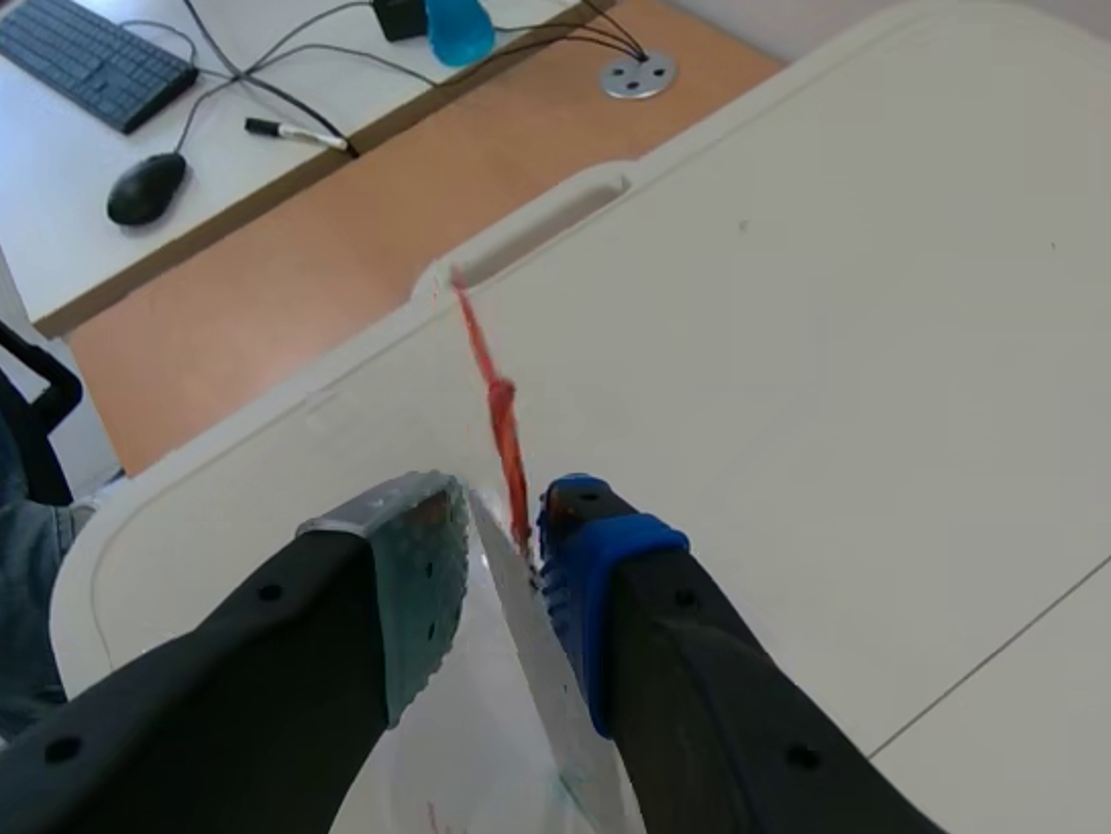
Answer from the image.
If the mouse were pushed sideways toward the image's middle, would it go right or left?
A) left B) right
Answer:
B
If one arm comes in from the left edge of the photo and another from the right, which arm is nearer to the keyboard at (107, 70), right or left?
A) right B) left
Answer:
B
